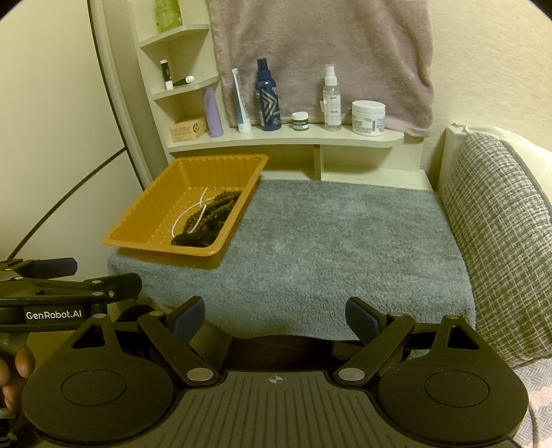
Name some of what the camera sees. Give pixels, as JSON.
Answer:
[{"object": "checked grey cushion", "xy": [500, 224]}]

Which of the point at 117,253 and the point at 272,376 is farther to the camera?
the point at 117,253

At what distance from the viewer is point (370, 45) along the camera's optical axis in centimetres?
34.9

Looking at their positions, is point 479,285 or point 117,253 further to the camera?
point 117,253

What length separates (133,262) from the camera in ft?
1.389

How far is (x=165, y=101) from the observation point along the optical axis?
1.637ft

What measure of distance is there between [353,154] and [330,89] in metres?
0.168

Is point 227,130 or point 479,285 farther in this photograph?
point 227,130

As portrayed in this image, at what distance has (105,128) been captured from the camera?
544 mm

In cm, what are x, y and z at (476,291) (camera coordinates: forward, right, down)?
(25.7, 26.9, 6.9)

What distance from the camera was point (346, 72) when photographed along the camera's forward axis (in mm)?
399

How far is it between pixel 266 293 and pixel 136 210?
305 mm

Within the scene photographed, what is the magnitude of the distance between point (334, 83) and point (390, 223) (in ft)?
0.870

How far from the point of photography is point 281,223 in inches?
16.60

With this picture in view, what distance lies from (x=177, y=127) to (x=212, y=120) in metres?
0.093

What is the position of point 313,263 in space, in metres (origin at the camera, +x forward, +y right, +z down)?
(0.352, 0.057, 0.033)

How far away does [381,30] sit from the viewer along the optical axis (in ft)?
1.040

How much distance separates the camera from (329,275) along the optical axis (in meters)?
0.332
